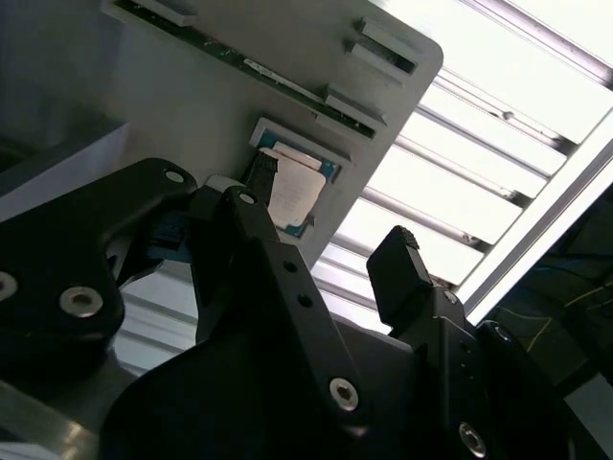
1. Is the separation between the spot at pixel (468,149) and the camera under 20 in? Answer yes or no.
yes
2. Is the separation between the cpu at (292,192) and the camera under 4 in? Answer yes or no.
no
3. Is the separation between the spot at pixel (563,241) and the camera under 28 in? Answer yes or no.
no
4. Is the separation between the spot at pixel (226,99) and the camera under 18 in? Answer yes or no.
yes
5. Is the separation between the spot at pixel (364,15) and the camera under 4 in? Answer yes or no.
no
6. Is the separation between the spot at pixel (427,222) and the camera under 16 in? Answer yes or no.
yes
